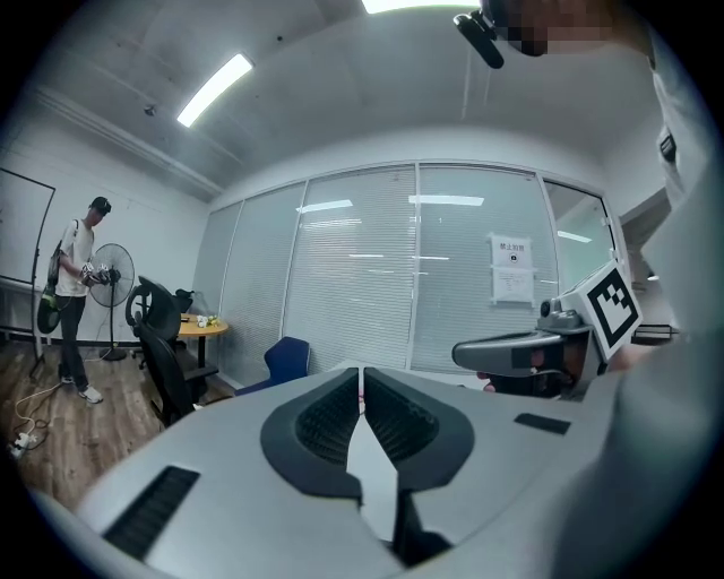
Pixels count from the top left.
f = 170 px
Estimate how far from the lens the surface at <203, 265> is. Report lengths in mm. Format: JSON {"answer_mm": 2066}
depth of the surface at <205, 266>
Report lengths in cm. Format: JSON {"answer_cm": 203.6}
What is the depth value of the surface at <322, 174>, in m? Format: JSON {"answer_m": 1.524}
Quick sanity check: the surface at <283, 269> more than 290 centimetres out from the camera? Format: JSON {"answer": false}
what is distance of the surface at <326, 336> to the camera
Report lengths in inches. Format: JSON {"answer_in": 50.5}
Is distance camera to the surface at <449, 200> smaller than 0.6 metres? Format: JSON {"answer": false}
